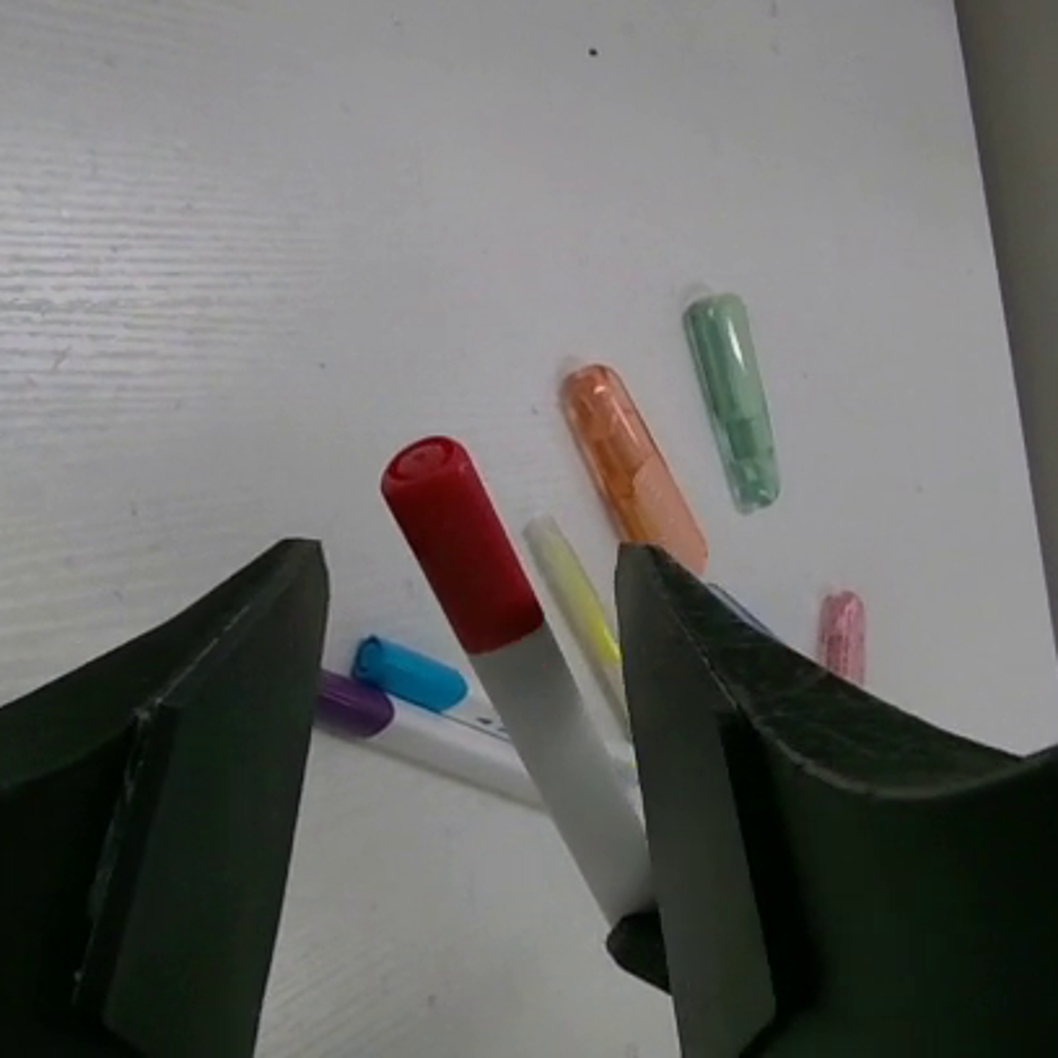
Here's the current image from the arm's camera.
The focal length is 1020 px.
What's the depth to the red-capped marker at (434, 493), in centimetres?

13.1 cm.

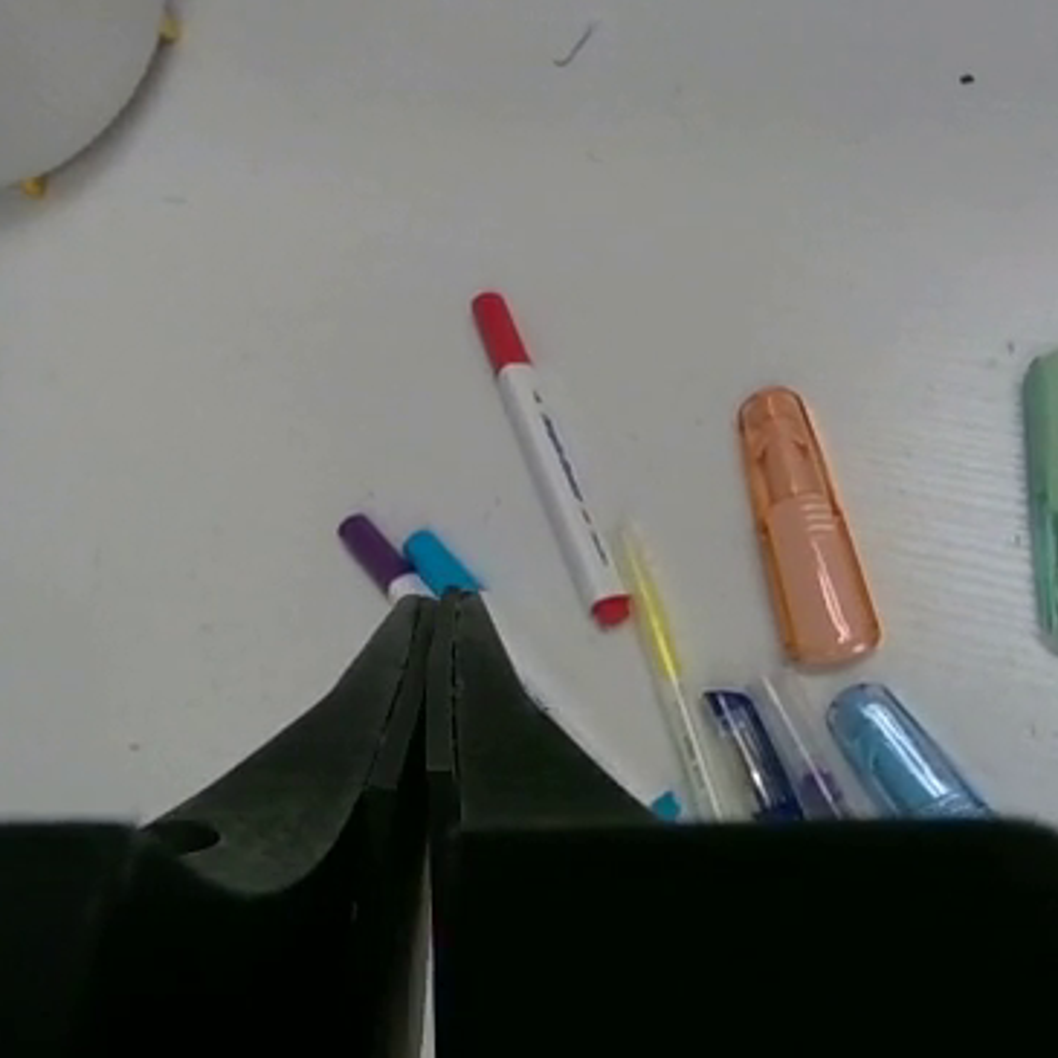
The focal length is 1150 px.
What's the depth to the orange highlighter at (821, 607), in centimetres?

32.5 cm.

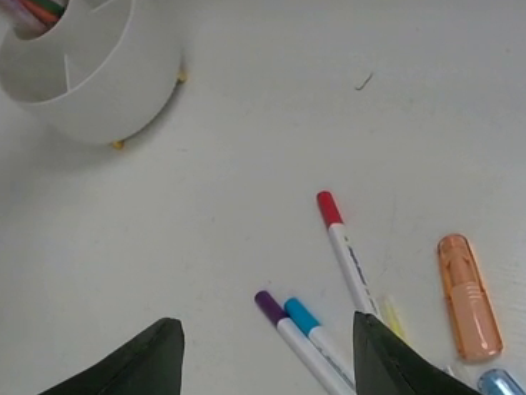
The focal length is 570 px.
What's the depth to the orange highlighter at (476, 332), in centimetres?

35.0 cm.

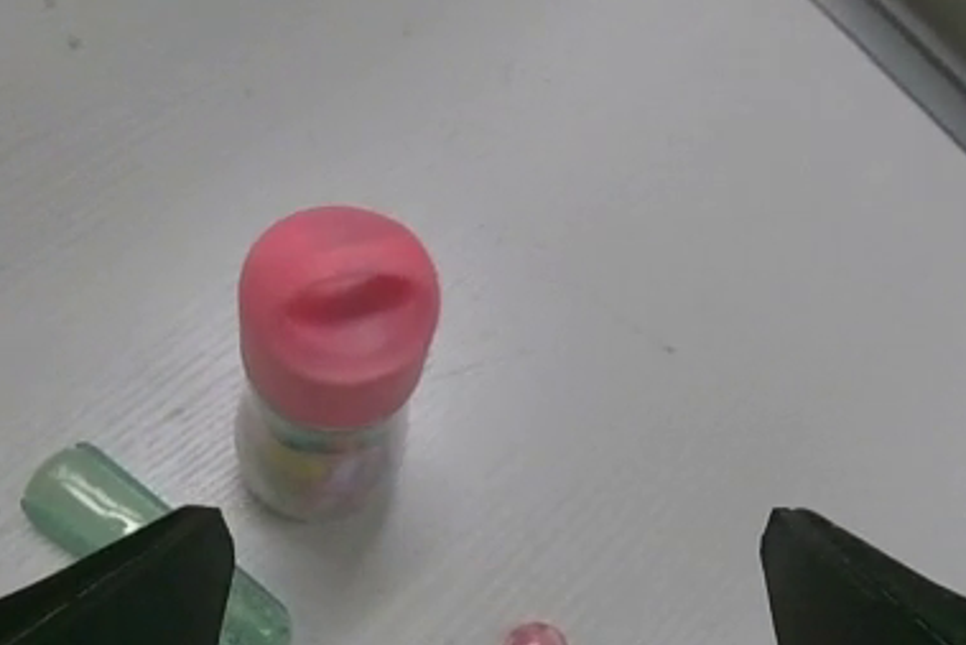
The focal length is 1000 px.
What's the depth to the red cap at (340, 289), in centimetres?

19.8 cm.

